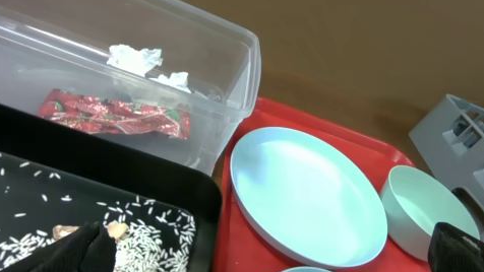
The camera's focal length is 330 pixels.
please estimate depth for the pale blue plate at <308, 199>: 36.3 centimeters.
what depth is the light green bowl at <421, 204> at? 43.1 centimeters.
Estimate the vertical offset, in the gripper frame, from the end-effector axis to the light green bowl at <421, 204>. 21.3 centimeters down.
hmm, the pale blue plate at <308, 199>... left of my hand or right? Right.
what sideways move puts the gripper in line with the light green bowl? 19.7 centimeters to the right.
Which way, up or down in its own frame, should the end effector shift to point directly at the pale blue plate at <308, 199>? Down.
